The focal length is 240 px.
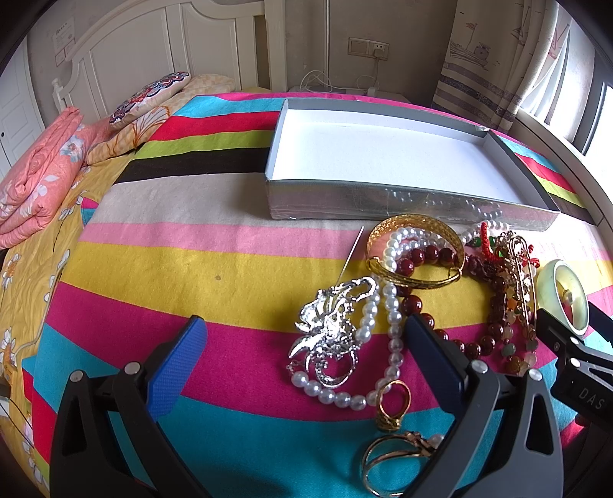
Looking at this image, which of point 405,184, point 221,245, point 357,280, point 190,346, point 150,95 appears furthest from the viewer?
point 150,95

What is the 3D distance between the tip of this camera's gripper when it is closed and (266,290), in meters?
0.025

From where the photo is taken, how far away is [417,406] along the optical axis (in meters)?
0.087

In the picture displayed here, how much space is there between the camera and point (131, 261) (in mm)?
138

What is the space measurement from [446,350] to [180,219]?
18.3cm

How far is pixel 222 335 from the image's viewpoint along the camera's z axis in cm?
11.1

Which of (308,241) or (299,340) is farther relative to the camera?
(308,241)

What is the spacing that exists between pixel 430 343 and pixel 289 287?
0.254 ft

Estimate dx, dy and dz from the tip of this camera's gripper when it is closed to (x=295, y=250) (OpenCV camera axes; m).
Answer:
(-0.006, -0.036, 0.012)

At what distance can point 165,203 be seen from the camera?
0.173m

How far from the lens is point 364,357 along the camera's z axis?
0.343 ft

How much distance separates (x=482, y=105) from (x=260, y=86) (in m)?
0.897

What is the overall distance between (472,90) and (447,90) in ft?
0.318

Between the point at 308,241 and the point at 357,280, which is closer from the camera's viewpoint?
the point at 357,280

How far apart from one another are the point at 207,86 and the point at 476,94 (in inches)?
38.57

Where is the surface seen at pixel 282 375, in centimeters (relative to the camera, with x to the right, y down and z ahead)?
(-1.1, 5.8, 10.0)

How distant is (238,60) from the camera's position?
2.391ft

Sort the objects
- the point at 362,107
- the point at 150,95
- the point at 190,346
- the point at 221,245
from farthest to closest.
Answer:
the point at 150,95
the point at 362,107
the point at 221,245
the point at 190,346

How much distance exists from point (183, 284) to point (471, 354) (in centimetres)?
17.0

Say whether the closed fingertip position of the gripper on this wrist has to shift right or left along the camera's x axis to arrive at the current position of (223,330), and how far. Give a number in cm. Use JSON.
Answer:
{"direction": "left", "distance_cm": 4.3}

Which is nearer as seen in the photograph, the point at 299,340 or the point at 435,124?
the point at 299,340

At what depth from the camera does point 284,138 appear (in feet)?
0.717

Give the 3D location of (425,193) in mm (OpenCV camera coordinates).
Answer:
(76, -37, 132)

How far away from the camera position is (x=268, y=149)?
21.6 cm

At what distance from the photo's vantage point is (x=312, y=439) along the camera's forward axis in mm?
81

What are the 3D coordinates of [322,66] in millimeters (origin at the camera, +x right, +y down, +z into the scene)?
(72, -765, 753)

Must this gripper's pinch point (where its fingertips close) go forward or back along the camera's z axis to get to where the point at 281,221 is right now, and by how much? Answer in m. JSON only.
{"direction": "forward", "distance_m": 0.026}
